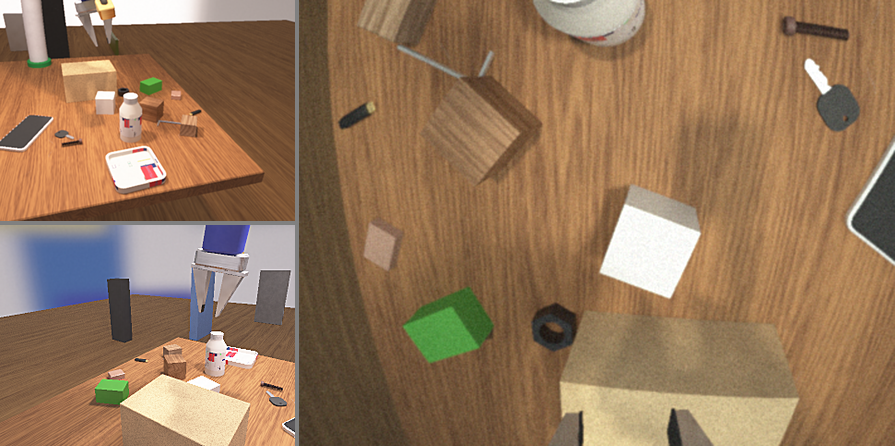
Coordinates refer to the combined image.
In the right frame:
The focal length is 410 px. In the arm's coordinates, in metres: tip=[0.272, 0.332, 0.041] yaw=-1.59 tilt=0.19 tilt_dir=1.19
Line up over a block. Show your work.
Block: at (650, 240)
Spot straight below the gripper: (649, 239)
Error right in the image ≈ 0.001 m
Error up in the image ≈ -0.001 m
Image right, in the arm's axes = (cos(yaw), sin(yaw)) = (cos(-1.59), sin(-1.59)) = (-0.019, -1.000)
Image up, in the arm's axes = (-sin(yaw), cos(yaw)) = (1.000, -0.019)
Move = error right × image right + error up × image up = 0.001 × (-0.019, -1.000) + (-0.001) × (1.000, -0.019) = (-0.001, -0.001) m
New position = tip + move = (0.272, 0.332) + (-0.001, -0.001) = (0.271, 0.331) m
Length of the move = √((-0.001)² + (-0.001)²) = 0.001 m
Already lined up (within 0.02 m)? 0.001 < 0.02, so yes
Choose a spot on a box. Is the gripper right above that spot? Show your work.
Box: at (678, 373)
Spot straight below the gripper: (649, 239)
Error right in the image ≈ 0.026 m
Error up in the image ≈ -0.082 m
Image right, in the arm's axes = (cos(yaw), sin(yaw)) = (cos(-1.59), sin(-1.59)) = (-0.019, -1.000)
Image up, in the arm's axes = (-sin(yaw), cos(yaw)) = (1.000, -0.019)
Move = error right × image right + error up × image up = 0.026 × (-0.019, -1.000) + (-0.082) × (1.000, -0.019) = (-0.082, -0.024) m
New position = tip + move = (0.272, 0.332) + (-0.082, -0.024) = (0.190, 0.308) m
Length of the move = √((-0.082)² + (-0.024)²) = 0.085 m
Lined up (within 0.02 m)? 0.085 ≥ 0.02, so no
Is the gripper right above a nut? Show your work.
Nut: at (551, 335)
Spot straight below the gripper: (649, 239)
Error right in the image ≈ -0.074 m
Error up in the image ≈ -0.105 m
Image right, in the arm's axes = (cos(yaw), sin(yaw)) = (cos(-1.59), sin(-1.59)) = (-0.019, -1.000)
Image up, in the arm's axes = (-sin(yaw), cos(yaw)) = (1.000, -0.019)
Move = error right × image right + error up × image up = -0.074 × (-0.019, -1.000) + (-0.105) × (1.000, -0.019) = (-0.104, 0.076) m
New position = tip + move = (0.272, 0.332) + (-0.104, 0.076) = (0.168, 0.408) m
Length of the move = √((-0.104)² + 0.076²) = 0.129 m
Lined up (within 0.02 m)? 0.129 ≥ 0.02, so no
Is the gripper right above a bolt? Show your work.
Bolt: at (813, 29)
Spot straight below the gripper: (649, 239)
Error right in the image ≈ 0.100 m
Error up in the image ≈ 0.131 m
Image right, in the arm's axes = (cos(yaw), sin(yaw)) = (cos(-1.59), sin(-1.59)) = (-0.019, -1.000)
Image up, in the arm's axes = (-sin(yaw), cos(yaw)) = (1.000, -0.019)
Move = error right × image right + error up × image up = 0.100 × (-0.019, -1.000) + 0.131 × (1.000, -0.019) = (0.129, -0.102) m
New position = tip + move = (0.272, 0.332) + (0.129, -0.102) = (0.401, 0.230) m
Length of the move = √(0.129² + (-0.102)²) = 0.164 m
Lined up (within 0.02 m)? 0.164 ≥ 0.02, so no
